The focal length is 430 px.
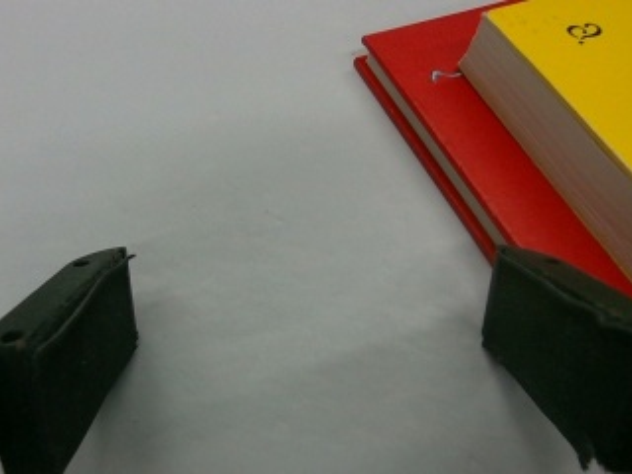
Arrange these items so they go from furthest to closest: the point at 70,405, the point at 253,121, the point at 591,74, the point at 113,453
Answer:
the point at 253,121 → the point at 591,74 → the point at 113,453 → the point at 70,405

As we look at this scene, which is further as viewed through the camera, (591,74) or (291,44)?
(291,44)

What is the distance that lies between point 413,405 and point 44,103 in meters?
0.135

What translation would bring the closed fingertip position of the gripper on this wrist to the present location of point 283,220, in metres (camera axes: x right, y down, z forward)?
(-0.008, -0.012, 0.001)

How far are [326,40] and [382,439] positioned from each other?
0.125m

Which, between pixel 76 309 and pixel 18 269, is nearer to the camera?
pixel 76 309

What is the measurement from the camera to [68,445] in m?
0.062

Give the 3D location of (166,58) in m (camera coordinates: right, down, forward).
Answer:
(-0.050, -0.060, 0.139)

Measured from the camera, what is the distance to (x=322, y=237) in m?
0.113

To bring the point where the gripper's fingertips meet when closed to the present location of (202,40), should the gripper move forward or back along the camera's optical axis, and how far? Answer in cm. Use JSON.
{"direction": "forward", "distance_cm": 3.1}

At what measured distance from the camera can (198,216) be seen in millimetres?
113

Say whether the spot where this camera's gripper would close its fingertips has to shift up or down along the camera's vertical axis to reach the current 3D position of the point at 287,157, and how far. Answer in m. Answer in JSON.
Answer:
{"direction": "up", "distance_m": 0.031}

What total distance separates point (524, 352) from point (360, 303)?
3.7 cm

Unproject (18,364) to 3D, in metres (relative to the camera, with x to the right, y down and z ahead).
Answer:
(-0.039, 0.017, 0.053)

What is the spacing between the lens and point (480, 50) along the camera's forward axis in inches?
4.70

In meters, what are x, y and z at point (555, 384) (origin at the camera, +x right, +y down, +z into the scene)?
(0.039, 0.024, 0.074)

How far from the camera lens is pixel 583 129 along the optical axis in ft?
0.330

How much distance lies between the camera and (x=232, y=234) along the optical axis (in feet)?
0.366

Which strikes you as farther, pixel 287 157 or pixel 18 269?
pixel 287 157

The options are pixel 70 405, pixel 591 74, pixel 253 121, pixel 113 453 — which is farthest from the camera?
pixel 253 121

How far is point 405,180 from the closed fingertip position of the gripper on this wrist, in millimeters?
37

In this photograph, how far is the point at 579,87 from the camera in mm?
104

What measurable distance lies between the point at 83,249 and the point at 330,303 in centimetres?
6.5

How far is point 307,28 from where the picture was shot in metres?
0.151

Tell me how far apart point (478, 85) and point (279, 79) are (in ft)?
0.196

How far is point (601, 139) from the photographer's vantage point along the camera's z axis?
0.098 metres

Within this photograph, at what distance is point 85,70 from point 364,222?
103mm
